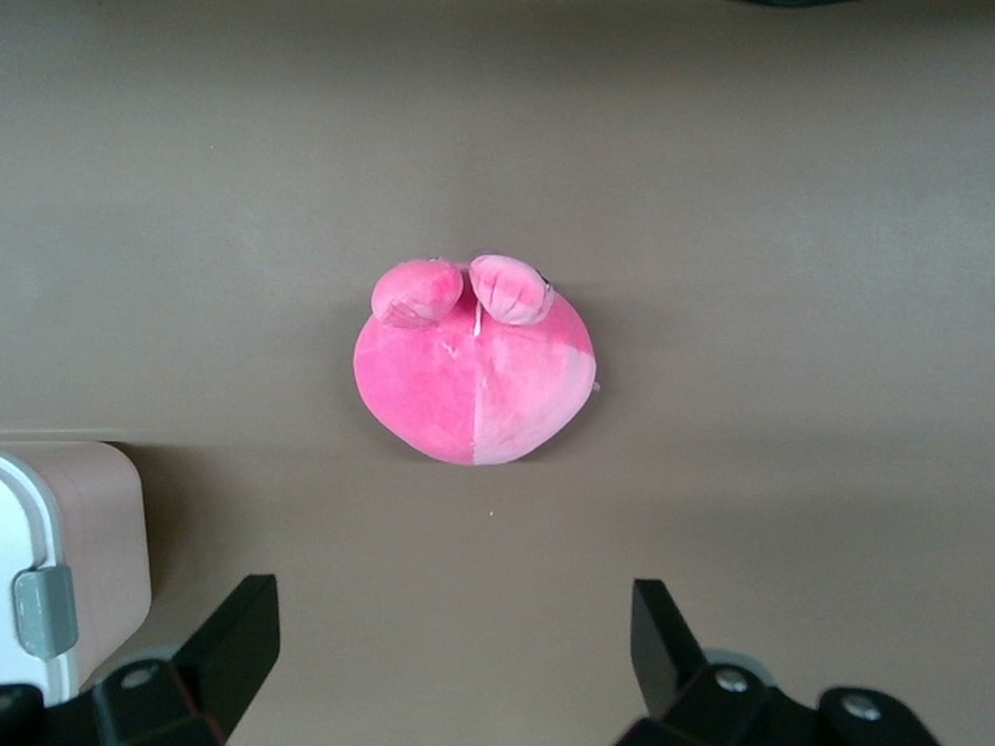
(1) Estimate the camera-relative 3D coordinates of the plush. Units: inches. Axes: x right, y down, z forward.
Solution: (-0.7, -0.5, 16.7)
(2) Determine the 3D coordinates of the lid in the camera frame, defined as x right, y down, z forward, and express them in inches.
Solution: (-13.1, 7.3, 16.9)
